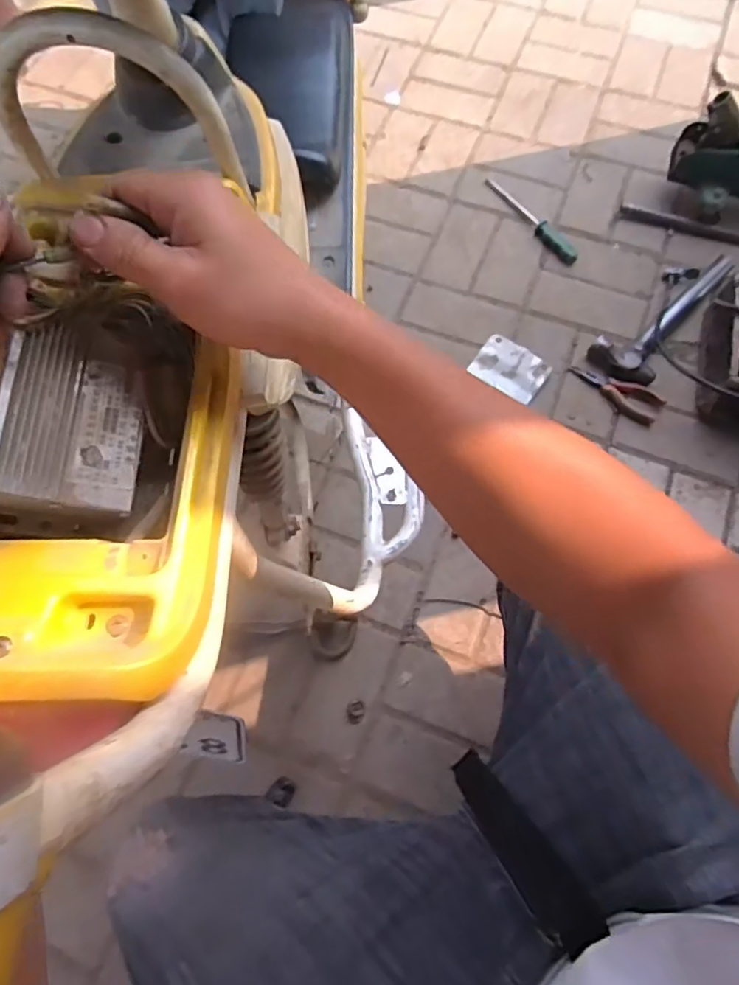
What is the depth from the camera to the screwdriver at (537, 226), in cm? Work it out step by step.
Edge pixels: (486, 178), (575, 263)
Actual span across the line of sight ≈ 22.6 cm
Span in the image = sqrt((575 - 486)^2 + (263 - 178)^2) = 123 px
Focal length ≈ 570 px
Depth = focal length * actual span / span in the image = 570 * 22.6 / 123 = 104.7 cm
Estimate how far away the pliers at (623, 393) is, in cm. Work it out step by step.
Edge pixels: (569, 367), (657, 415)
Actual span across the line of sight ≈ 16.2 cm
Span in the image = sqrt((657 - 569)^2 + (415 - 367)^2) = 100 px
Depth = focal length * actual span / span in the image = 570 * 16.2 / 100 = 92.3 cm
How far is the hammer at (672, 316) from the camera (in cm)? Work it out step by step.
Edge pixels: (589, 363), (734, 266)
Actual span across the line of sight ≈ 29.4 cm
Span in the image = sqrt((734 - 589)^2 + (363 - 266)^2) = 174 px
Depth = focal length * actual span / span in the image = 570 * 29.4 / 174 = 96.3 cm
